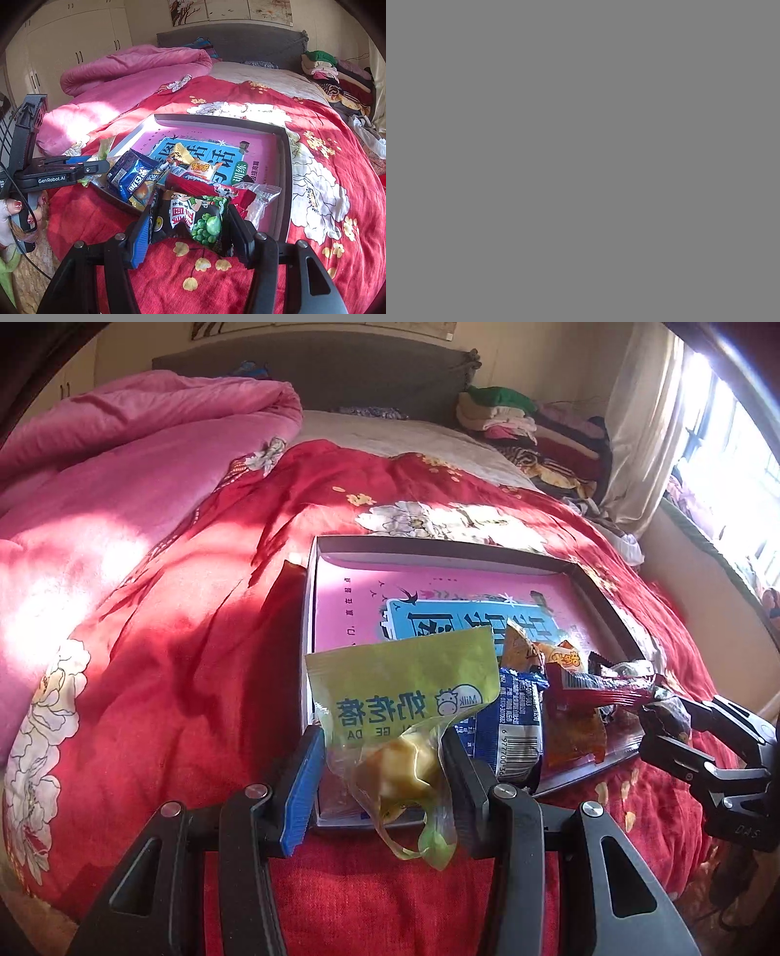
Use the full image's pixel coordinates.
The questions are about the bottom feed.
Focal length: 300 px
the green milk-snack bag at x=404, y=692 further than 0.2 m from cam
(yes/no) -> No
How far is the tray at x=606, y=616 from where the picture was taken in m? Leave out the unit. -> 0.262
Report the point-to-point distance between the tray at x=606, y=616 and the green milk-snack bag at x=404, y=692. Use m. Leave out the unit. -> 0.283
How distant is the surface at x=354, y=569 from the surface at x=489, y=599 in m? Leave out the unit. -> 0.126
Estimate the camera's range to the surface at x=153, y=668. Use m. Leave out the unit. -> 0.167
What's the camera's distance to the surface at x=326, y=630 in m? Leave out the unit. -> 0.213
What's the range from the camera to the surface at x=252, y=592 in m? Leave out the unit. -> 0.211
